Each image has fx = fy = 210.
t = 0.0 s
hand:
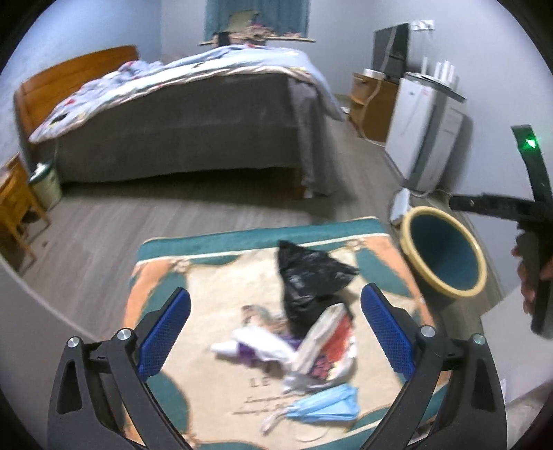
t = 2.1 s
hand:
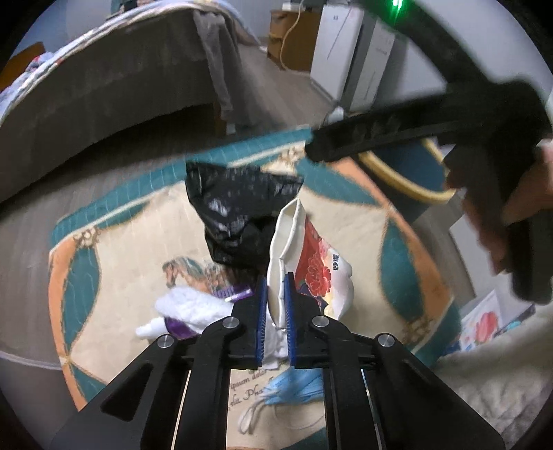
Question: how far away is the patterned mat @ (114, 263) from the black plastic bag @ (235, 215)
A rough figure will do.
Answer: 17 centimetres

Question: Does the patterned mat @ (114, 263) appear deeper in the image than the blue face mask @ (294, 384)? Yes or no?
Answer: yes

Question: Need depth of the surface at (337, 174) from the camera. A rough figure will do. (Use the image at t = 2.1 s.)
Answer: 30 centimetres

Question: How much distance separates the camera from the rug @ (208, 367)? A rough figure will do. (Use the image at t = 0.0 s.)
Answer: 24 centimetres

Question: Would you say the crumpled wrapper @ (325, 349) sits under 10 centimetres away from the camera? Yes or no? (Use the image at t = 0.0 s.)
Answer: no

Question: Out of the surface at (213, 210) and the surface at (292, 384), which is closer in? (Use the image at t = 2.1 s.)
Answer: the surface at (292, 384)

